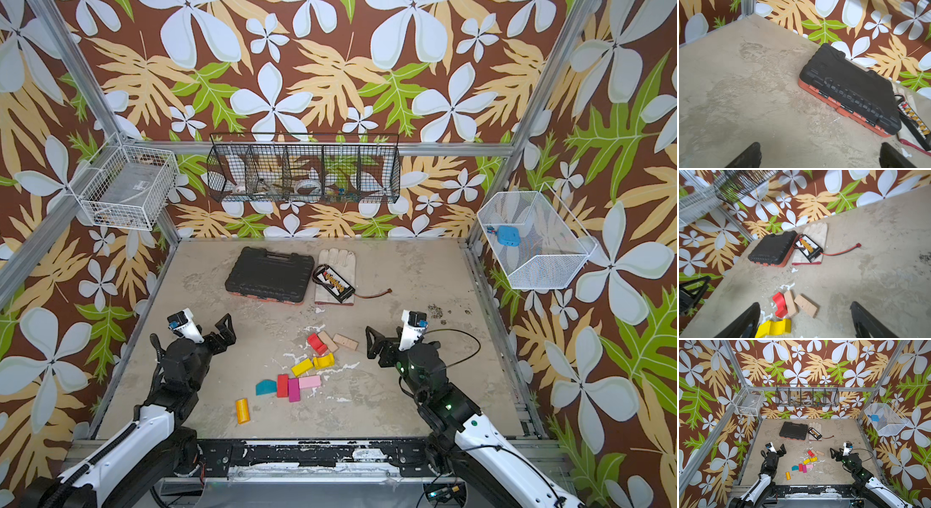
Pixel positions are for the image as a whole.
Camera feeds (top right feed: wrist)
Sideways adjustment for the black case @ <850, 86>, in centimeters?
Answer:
right 7.7 centimeters
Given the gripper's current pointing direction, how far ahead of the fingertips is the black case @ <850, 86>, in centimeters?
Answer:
approximately 19.7 centimeters
